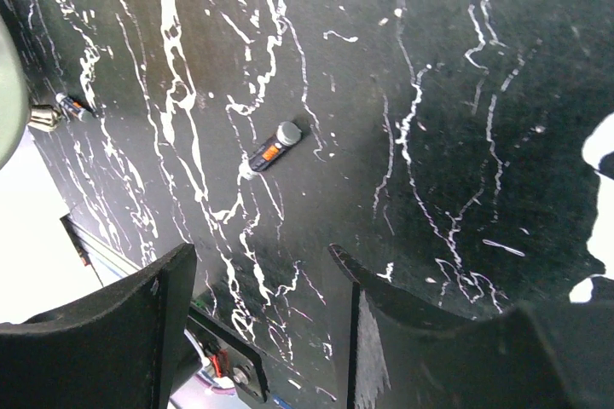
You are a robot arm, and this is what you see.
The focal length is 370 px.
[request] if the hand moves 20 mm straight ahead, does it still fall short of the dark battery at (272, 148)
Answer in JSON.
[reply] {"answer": true}
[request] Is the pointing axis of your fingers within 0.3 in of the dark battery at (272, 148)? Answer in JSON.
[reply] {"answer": false}
